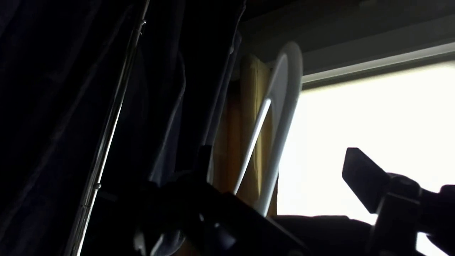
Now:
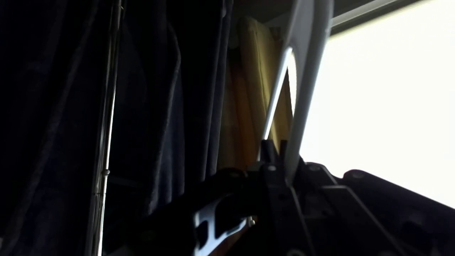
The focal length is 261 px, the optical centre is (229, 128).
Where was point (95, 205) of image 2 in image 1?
[80, 216]
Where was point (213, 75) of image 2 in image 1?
[213, 107]
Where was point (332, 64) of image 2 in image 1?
[323, 111]
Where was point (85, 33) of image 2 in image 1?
[103, 52]
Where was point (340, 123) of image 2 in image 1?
[323, 168]
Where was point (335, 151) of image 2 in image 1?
[315, 194]
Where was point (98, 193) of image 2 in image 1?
[85, 205]
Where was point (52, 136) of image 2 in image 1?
[54, 144]
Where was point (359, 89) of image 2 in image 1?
[345, 139]
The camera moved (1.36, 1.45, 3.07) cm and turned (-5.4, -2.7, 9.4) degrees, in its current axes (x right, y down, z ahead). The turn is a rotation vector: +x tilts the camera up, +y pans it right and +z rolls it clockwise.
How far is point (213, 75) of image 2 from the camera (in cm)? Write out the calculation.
Same point in image 1: (213, 107)
Lens distortion: small
Without the rotation = (213, 107) rotated by (5.4, 2.7, -9.4) degrees = (220, 84)
Shift in y = 84 - 75 = 9 px, too small to triangulate
Depth ≈ 62.0 cm
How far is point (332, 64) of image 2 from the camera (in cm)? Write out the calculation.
Same point in image 1: (323, 111)
Lens distortion: small
Without the rotation = (323, 111) rotated by (5.4, 2.7, -9.4) degrees = (332, 69)
Shift in y = 69 - 64 = 5 px, too small to triangulate
Depth ≈ 110.2 cm
